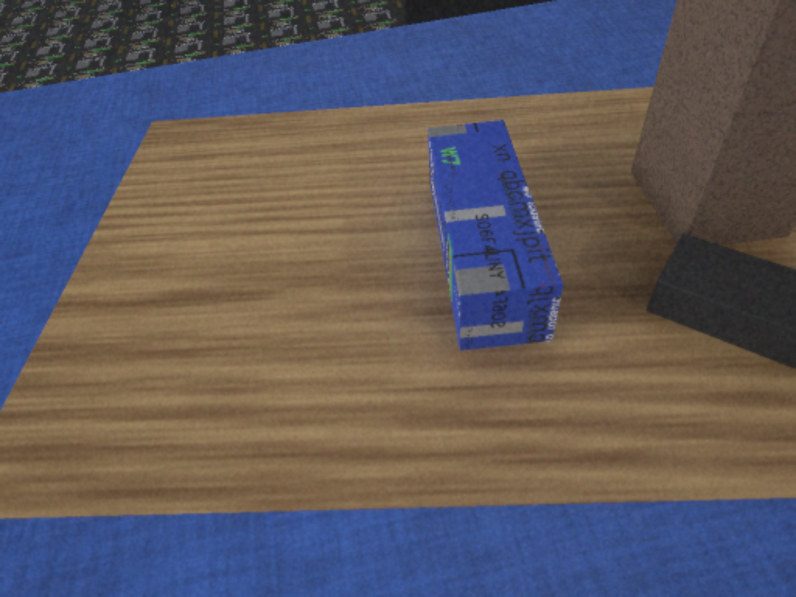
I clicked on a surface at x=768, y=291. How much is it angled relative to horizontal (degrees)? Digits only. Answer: 0
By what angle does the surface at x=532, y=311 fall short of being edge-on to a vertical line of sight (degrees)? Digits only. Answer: 0
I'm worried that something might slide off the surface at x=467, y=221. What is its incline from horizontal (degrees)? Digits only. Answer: 0
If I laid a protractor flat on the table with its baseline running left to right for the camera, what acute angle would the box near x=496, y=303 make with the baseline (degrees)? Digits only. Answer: 86
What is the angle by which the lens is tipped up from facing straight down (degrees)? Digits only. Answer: 42
